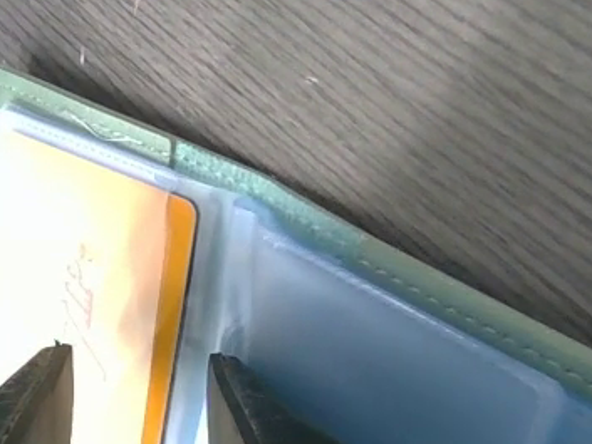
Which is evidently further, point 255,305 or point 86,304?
point 86,304

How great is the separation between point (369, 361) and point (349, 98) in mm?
43

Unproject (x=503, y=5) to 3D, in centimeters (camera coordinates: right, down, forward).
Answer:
(2.6, -2.8, 10.5)

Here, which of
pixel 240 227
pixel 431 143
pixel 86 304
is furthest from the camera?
pixel 86 304

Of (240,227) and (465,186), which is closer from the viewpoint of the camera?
(465,186)

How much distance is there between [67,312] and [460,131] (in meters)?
0.098

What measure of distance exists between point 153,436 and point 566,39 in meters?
0.112

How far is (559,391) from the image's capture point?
10.8 centimetres

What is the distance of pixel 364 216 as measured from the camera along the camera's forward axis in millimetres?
125

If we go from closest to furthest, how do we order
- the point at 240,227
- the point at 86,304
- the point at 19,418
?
the point at 19,418
the point at 240,227
the point at 86,304

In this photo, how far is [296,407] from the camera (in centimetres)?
13.6

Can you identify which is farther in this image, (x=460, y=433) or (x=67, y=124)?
(x=67, y=124)

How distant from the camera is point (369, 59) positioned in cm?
11.8

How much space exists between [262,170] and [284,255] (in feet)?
0.054

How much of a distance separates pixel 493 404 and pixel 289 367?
0.037 meters

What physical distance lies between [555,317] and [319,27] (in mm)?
56

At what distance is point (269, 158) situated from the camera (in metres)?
0.134

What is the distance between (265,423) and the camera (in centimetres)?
10.1

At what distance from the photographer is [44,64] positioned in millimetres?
168

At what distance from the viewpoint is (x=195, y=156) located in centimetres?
14.1

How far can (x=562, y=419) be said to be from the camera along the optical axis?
0.355 feet

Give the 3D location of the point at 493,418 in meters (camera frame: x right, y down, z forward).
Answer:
(0.029, 0.030, 0.114)

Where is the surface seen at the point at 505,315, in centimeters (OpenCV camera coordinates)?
(3.0, 1.4, 11.3)
